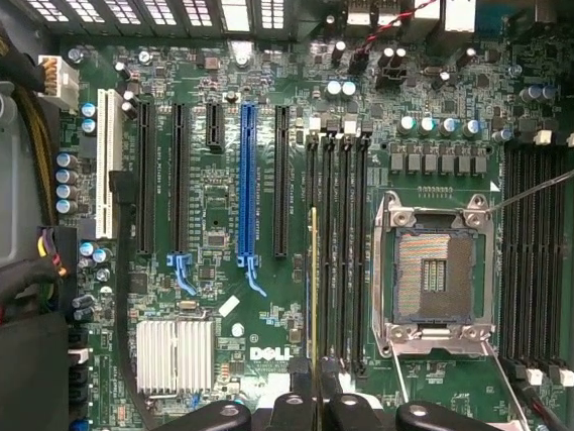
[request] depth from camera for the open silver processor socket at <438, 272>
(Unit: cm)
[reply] Its depth is about 24.8 cm.
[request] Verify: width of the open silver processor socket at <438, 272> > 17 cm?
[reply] No.
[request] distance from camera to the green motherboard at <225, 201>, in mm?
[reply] It's about 244 mm away.
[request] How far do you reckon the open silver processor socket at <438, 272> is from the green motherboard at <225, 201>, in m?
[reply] Straight line: 0.139 m.
